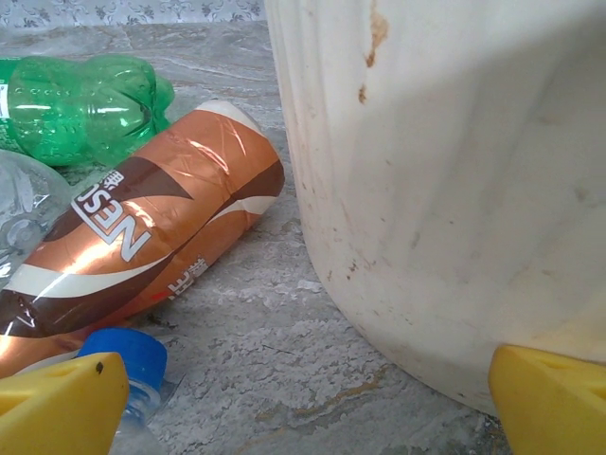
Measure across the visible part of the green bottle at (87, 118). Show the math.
Real span ≈ 5.6 cm
Edges: (87, 60), (87, 162)
Span in the image = 162 - 60 = 102 px
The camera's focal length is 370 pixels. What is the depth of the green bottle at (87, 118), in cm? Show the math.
Depth = focal length × real span / span in the image = 370 × 5.6 / 102 = 20.3 cm
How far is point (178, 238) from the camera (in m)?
0.140
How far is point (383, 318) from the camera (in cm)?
12.5
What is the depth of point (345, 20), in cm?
6.1
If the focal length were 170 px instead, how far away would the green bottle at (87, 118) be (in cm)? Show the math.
Depth = focal length × real span / span in the image = 170 × 5.6 / 102 = 9.3 cm
